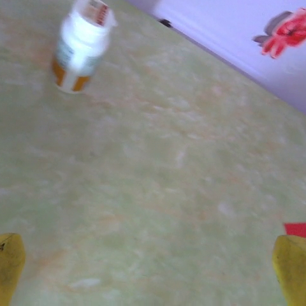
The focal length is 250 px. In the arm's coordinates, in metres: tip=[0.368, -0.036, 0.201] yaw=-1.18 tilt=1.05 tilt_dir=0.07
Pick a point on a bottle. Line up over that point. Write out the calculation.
Bottle: at (81, 48)
Where the gripper would land: (55, 255)
Error right in the picture ≈ -0.021 m (measured in the arm's xy plane; from this camera angle, the point appears right of the landing spot)
Error up in the picture ≈ 0.185 m
Picture right, in the arm's axes = (cos(yaw), sin(yaw)) = (cos(-1.18), sin(-1.18)) = (0.381, -0.925)
Picture up, in the arm's axes = (-sin(yaw), cos(yaw)) = (0.925, 0.381)
Move = error right × picture right + error up × picture up = -0.021 × (0.381, -0.925) + 0.185 × (0.925, 0.381) = (0.163, 0.090) m
Goal = tip + move = (0.368, -0.036) + (0.163, 0.090) = (0.531, 0.054) m
Length of the move = √(0.163² + 0.090²) = 0.186 m
Already lined up (within 0.02 m)? 0.186 ≥ 0.02, so no
